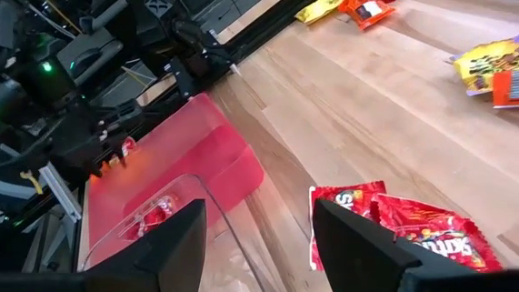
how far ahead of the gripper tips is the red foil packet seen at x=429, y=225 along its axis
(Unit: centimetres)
11.1
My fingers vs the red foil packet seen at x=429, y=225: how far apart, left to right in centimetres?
right 14.7
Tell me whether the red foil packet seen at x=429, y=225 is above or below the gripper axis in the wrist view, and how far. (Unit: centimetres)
down 7.9
